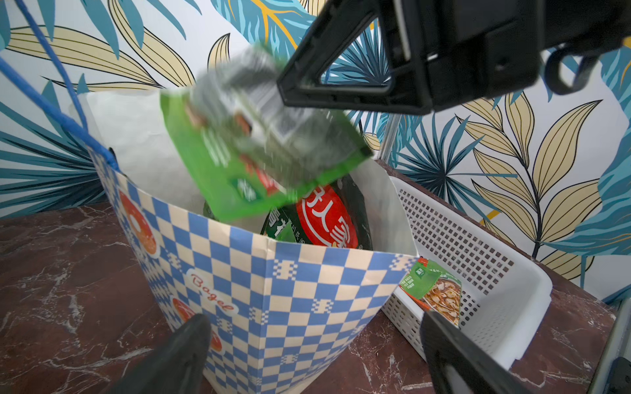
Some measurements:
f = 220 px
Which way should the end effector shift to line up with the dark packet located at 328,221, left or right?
Right
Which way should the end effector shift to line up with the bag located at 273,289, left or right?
Left
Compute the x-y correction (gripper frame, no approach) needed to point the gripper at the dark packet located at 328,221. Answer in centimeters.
Right by 1.3 cm, down by 3.0 cm
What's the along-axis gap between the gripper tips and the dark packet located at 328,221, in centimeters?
11.8 cm
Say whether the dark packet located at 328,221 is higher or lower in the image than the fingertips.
Higher
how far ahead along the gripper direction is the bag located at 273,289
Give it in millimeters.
22 mm
